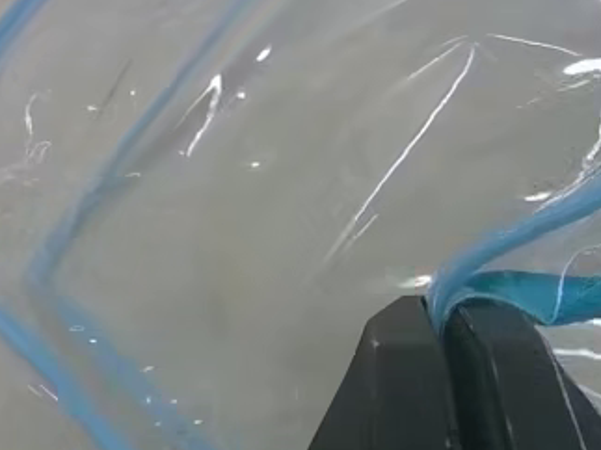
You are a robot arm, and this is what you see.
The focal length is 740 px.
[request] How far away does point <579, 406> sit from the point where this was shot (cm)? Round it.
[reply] From the lens, point <579, 406> is about 7 cm away.
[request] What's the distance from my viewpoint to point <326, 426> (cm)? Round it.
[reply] Looking through the camera, point <326, 426> is about 7 cm away.
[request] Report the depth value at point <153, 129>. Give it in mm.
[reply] Measured from the camera, point <153, 129> is 228 mm away.
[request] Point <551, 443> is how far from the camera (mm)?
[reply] Point <551, 443> appears at a camera distance of 61 mm.
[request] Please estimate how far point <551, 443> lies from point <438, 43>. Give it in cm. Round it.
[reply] Measured point to point, point <551, 443> and point <438, 43> are 16 cm apart.
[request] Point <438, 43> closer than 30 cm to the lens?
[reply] Yes
